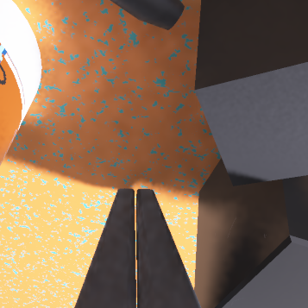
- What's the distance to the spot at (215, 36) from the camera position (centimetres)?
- About 9cm.
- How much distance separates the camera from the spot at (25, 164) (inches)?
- I'd say 6in.
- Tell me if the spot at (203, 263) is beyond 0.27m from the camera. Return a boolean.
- False
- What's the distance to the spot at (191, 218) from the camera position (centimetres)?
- 16cm, roughly.
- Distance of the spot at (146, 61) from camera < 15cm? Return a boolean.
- True
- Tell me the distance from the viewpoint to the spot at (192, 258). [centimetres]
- It's about 18cm away.
